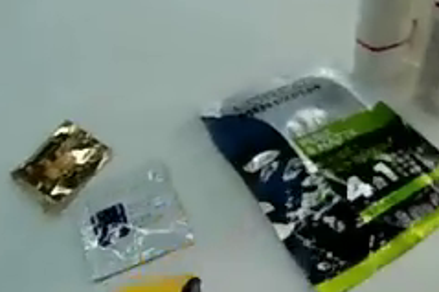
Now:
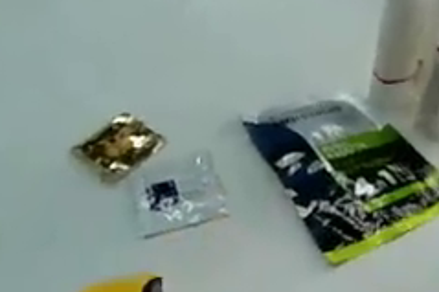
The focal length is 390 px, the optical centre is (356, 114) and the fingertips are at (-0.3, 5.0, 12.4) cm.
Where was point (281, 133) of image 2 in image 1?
[249, 126]
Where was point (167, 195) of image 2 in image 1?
[115, 224]
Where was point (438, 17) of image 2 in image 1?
out of view
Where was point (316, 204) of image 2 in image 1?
[299, 218]
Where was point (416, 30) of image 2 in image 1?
out of view
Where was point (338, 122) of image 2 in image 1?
[319, 104]
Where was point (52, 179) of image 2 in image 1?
out of view
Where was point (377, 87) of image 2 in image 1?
[363, 56]
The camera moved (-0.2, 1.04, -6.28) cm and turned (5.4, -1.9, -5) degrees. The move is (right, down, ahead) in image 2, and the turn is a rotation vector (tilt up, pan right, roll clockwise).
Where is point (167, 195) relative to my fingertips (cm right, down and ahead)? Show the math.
In image 1: (115, 224)
Lens distortion: too large to triangulate
Estimated depth ≈ 24.1 cm
Right of the camera ≈ -13.0 cm
Down from the camera ≈ 5.6 cm
From the fingertips = (right, down, depth) - fingertips = (-13.0, 5.6, 24.1) - (-0.3, 5.0, 12.4) = (-12.7, 0.6, 11.7) cm
Between the fingers? no
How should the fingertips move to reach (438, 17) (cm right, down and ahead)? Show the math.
In image 1: out of view, so can't triangulate
Estimated depth ≈ 32.6 cm
Right of the camera ≈ 7.1 cm
Down from the camera ≈ -8.4 cm
From the fingertips = (right, down, depth) - fingertips = (7.1, -8.4, 32.6) - (-0.3, 5.0, 12.4) = (7.4, -13.4, 20.2) cm
Between the fingers? no
